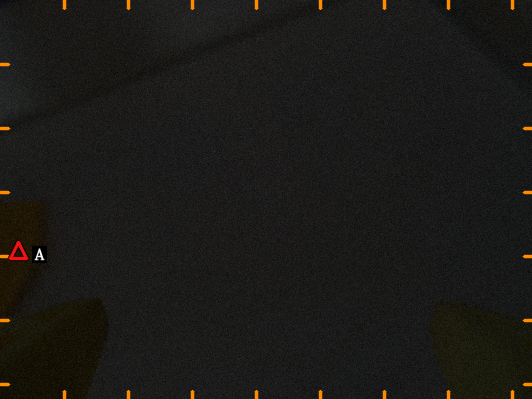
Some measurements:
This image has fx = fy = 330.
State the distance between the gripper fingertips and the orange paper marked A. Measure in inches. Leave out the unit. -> 14.4
